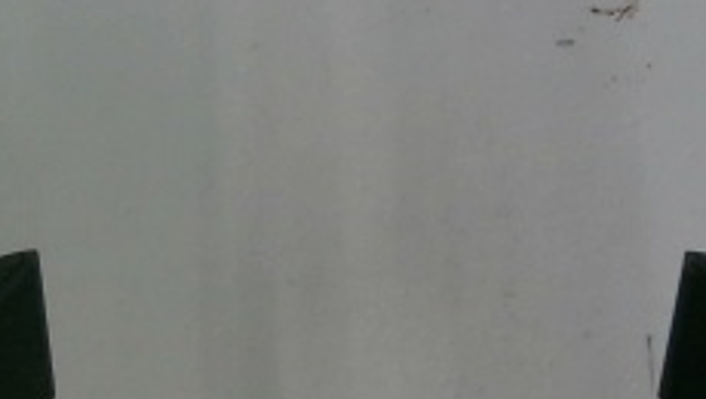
how about the spot at pixel 130,35, is it farther than 20in from the camera
True or false? False
The spot at pixel 360,201 is how far from the camera? Give it in inches. Just the number. 7.2
Estimate how far the spot at pixel 379,250 lies from the spot at pixel 23,13 in the physical scene. Give it in inches. Just the number. 4.7
From where this photo was taken, how far away is the spot at pixel 23,13? Give it in inches. Just the number. 7.2
Is the spot at pixel 216,366 less than 2.8in out from the lens? True or false? False
How much distance lies between the spot at pixel 130,35 and the spot at pixel 305,277, point to point? Give it in inches. Just the number. 3.3
